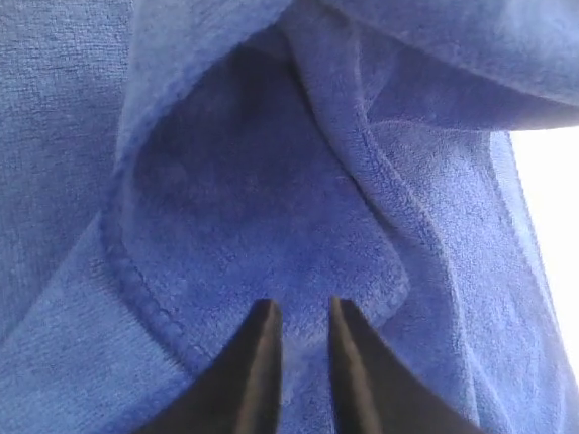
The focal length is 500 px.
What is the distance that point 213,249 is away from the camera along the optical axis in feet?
0.539

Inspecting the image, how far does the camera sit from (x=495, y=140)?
0.908ft

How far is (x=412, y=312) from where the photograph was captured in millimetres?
201

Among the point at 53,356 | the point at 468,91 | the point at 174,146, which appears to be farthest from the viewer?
the point at 468,91

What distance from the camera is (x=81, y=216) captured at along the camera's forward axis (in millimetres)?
150

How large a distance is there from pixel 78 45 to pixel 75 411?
4.43 inches

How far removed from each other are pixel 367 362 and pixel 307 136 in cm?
11.6

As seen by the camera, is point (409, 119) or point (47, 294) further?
point (409, 119)

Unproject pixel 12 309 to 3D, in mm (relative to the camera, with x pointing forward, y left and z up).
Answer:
(136, 74, -25)

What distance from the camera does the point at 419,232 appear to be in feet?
0.634

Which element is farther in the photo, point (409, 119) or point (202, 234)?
point (409, 119)

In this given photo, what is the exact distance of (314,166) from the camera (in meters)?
0.187

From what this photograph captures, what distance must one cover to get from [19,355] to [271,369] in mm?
76

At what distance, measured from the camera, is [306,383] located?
0.174 m

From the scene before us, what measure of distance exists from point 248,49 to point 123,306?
99 millimetres

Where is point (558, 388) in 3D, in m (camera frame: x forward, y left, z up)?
(0.253, -0.135, -0.086)

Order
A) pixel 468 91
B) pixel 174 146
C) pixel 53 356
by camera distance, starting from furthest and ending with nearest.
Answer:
pixel 468 91 → pixel 174 146 → pixel 53 356

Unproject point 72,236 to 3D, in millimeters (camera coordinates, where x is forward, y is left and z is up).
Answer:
(147, 63, -6)

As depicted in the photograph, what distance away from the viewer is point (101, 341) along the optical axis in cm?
14.0

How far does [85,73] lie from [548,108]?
0.554 ft

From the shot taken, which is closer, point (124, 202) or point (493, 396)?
point (124, 202)

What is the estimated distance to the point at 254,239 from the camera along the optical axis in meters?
0.173

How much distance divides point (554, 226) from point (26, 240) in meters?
0.280
